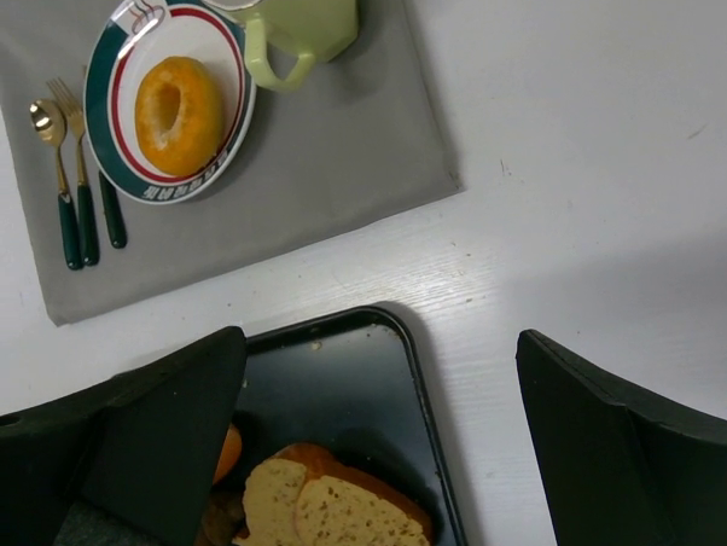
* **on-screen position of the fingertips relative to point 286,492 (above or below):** Above
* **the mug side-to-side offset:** Left by 5.4 centimetres
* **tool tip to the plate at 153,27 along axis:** 37.7 centimetres
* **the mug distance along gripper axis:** 25.7 centimetres
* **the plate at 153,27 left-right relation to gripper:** Left
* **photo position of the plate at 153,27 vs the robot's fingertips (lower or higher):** Higher
